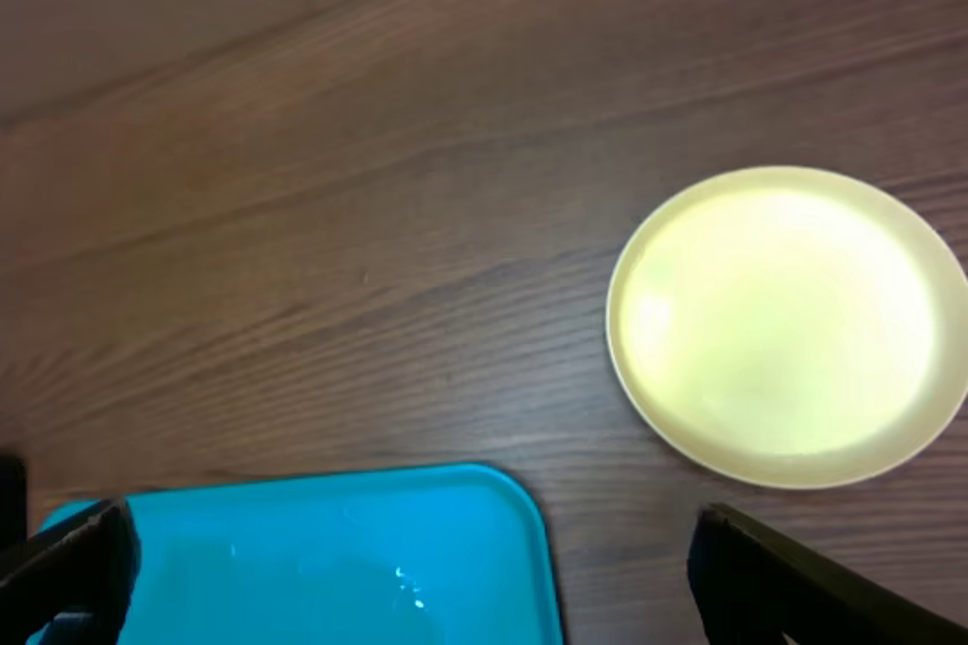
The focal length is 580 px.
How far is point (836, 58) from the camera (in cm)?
37.4
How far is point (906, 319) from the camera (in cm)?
32.8
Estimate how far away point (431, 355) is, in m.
0.417
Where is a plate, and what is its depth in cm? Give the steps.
Position in the image: (793, 323)
Opposite edges: (793, 167), (793, 488)
Size in the image = 488 - 167 = 321 px
Physical size ≈ 18.7 cm
Depth = focal length · physical size / size in the image = 580 · 18.7 / 321 = 33.8 cm
